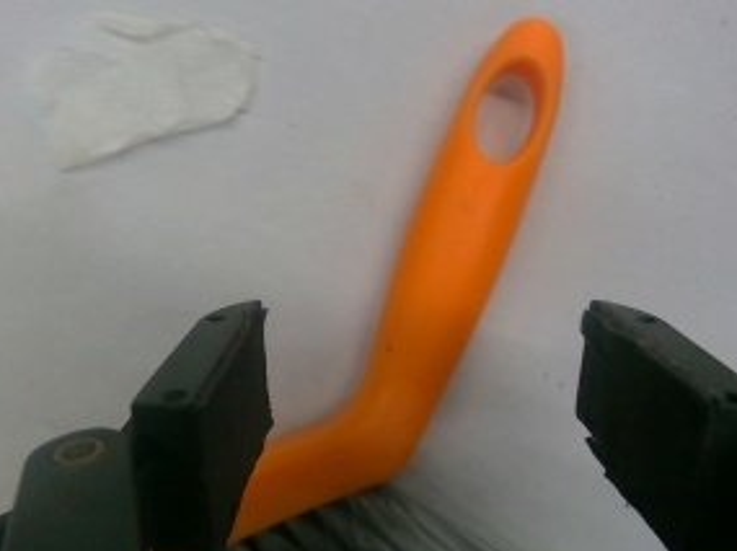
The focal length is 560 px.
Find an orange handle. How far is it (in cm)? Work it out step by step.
Position in the image: (345, 453)
Endpoints: (306, 511), (563, 50)
Size in pixels = sqrt((563 - 306)^2 + (511 - 50)^2) = 528 px
Real size: about 12.6 cm
Depth = focal length * real size / size in pixels = 560 * 12.6 / 528 = 13.4 cm
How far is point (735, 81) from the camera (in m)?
0.147
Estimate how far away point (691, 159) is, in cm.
14.7
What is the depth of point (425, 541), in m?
0.147
